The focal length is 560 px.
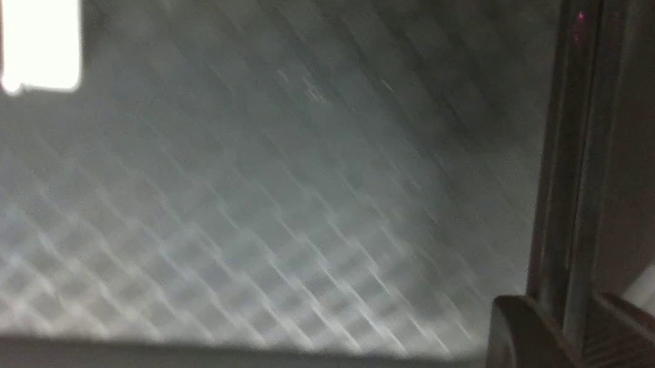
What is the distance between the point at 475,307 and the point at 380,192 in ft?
0.164

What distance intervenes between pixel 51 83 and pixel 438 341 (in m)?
0.128

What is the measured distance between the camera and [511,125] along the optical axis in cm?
14.8

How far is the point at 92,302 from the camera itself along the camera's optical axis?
0.152m

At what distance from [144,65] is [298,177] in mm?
46

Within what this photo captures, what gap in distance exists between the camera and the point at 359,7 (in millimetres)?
131

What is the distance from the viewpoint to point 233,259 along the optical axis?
0.500ft

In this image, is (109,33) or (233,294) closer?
(109,33)

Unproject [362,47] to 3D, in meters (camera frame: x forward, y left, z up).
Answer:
(0.135, -0.008, 0.033)

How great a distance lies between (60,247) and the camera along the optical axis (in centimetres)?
14.4

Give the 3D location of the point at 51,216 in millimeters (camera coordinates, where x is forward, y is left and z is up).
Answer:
(141, 69, -8)

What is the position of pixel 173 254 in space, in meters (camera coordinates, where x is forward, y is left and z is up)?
(0.150, 0.041, -0.019)

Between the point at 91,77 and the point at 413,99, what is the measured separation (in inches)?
3.02

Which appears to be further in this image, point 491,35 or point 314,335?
point 314,335

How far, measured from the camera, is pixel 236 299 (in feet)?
0.516

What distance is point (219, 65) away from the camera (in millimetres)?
132

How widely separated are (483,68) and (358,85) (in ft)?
0.103

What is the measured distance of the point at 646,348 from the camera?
0.317 feet

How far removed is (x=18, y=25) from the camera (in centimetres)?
12.3

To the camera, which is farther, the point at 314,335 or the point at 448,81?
the point at 314,335

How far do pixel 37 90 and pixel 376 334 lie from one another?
0.369ft
